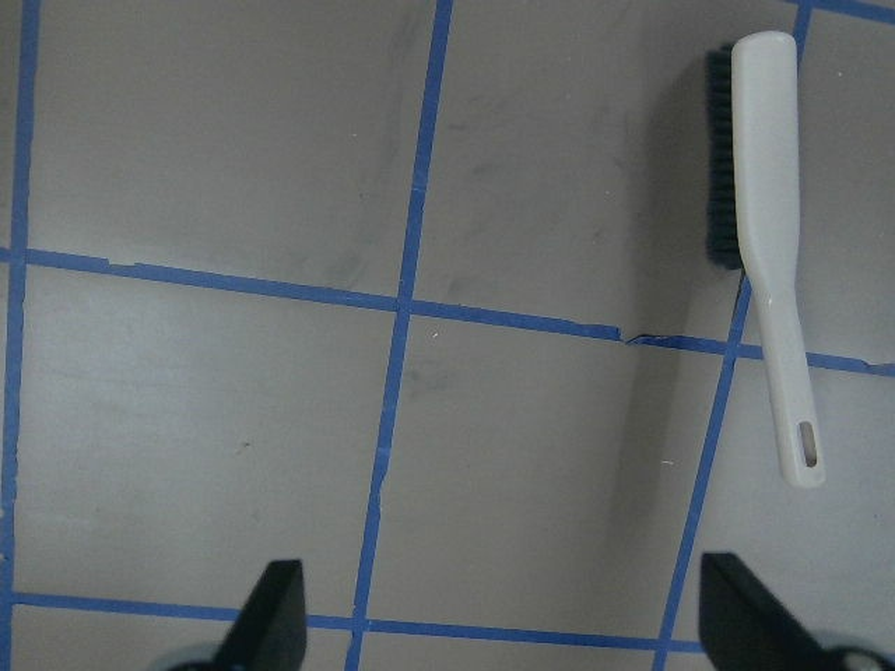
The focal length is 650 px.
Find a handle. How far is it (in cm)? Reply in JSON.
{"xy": [800, 450], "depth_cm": 39.0}
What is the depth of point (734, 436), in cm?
48.1
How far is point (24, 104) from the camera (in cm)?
39.0
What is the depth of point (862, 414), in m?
0.49
